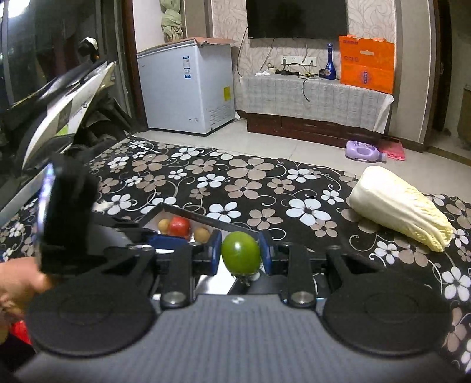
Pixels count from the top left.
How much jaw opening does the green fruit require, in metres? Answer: 0.028m
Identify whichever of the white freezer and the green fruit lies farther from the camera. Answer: the white freezer
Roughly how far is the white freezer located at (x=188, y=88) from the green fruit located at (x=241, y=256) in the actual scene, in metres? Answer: 1.853m
